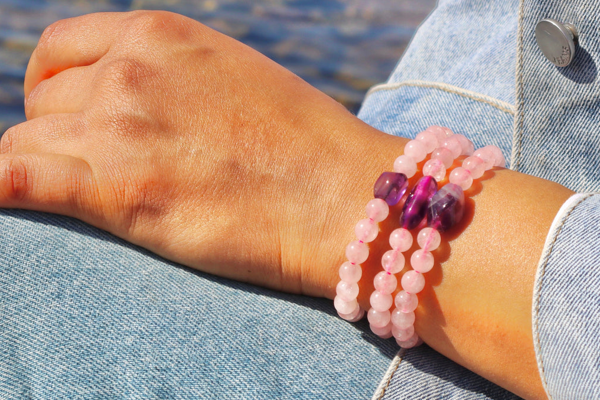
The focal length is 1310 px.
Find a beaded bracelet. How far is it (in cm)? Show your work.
Position in the image: (411, 216)
Endpoints: (370, 327), (456, 135)
Apparent span = √((456 − 370)² + (327 − 135)²) = 210 px
Actual span ≈ 6.3 cm
Distance from the camera = focal length × actual span ÷ apparent span = 1310 × 6.3 ÷ 210 = 39.3 cm
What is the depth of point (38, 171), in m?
0.403
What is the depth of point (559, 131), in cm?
44.1
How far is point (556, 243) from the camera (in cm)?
36.6
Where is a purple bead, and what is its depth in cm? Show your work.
Position in the image: (418, 202)
Endpoints: (406, 227), (430, 177)
Apparent span = √((430 − 406)² + (227 − 177)²) = 55 px
Actual span ≈ 1.7 cm
Distance from the camera = focal length × actual span ÷ apparent span = 1310 × 1.7 ÷ 55 = 40.5 cm
